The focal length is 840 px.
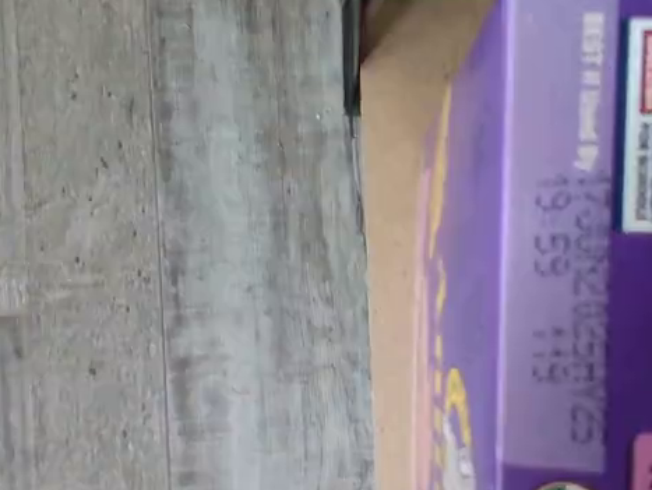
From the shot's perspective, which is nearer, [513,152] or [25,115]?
[513,152]

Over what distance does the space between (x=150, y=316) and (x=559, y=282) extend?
0.971ft

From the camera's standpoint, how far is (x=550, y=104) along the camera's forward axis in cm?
9.7

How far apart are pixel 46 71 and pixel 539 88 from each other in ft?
1.04

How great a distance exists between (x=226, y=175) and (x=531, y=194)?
284mm

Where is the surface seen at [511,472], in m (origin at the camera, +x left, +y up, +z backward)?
(-0.022, -0.027, -0.099)

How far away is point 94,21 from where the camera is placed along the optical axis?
1.223ft

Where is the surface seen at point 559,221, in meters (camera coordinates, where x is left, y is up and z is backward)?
(-0.027, 0.003, -0.097)

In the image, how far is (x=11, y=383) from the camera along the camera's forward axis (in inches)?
14.72

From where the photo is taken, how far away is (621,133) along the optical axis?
0.10 m

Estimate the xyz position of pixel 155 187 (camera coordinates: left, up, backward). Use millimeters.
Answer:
(75, 25, -373)

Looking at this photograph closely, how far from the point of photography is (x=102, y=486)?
374 mm

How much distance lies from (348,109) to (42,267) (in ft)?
0.49

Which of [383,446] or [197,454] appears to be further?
[197,454]

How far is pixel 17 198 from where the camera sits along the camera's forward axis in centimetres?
37.4

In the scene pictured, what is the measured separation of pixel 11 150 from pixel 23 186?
0.02 metres

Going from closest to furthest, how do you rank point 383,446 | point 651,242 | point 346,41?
point 651,242 < point 383,446 < point 346,41

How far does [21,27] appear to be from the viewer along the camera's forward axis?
1.224 feet

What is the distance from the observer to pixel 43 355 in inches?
14.71

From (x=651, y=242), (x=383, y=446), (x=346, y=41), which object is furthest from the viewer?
(x=346, y=41)

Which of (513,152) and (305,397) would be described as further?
(305,397)

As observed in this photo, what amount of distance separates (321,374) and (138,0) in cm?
18.3

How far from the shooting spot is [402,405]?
0.986ft
